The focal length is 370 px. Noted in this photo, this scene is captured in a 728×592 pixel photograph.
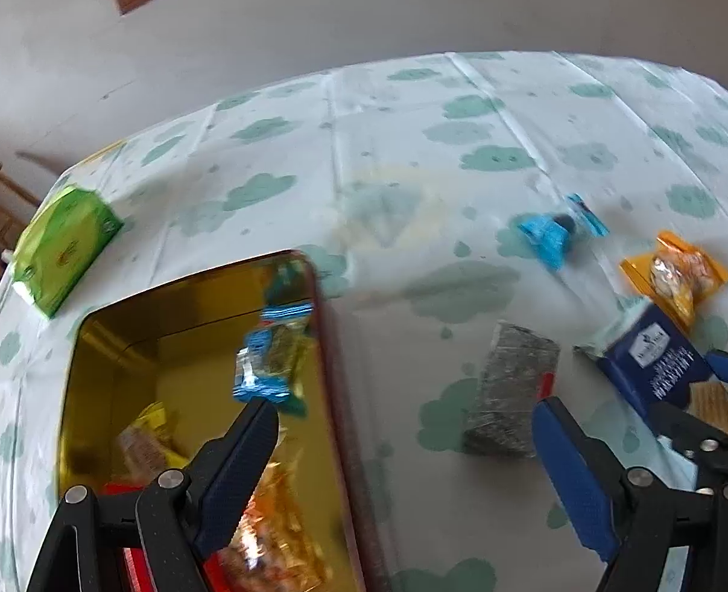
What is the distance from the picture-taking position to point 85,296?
0.29 meters

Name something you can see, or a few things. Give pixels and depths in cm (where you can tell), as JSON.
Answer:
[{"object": "red toffee tin", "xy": [341, 435]}, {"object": "blue pack", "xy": [271, 359], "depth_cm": 19.2}, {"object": "green pack", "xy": [66, 248]}]

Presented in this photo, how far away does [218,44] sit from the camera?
0.88 m

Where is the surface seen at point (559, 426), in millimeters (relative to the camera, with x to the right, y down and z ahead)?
(53, 36, 87)

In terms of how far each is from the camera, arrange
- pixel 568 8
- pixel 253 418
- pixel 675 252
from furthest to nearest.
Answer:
pixel 568 8, pixel 675 252, pixel 253 418

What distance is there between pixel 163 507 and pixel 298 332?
14.5 centimetres

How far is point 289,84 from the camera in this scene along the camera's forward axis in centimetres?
45.0

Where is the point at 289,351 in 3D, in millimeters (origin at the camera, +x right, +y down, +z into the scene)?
(-41, 30, 200)

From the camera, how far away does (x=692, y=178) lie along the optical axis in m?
0.24

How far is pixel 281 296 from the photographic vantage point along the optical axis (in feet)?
0.73

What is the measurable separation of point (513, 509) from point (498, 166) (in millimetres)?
252

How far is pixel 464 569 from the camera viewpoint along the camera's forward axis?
0.443 feet

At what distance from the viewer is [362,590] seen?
0.324 ft

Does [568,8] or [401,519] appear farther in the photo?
[568,8]

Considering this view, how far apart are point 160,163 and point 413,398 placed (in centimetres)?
40.9

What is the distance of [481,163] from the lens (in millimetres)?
286

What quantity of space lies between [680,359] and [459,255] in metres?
0.15

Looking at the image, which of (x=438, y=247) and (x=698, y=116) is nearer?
(x=438, y=247)
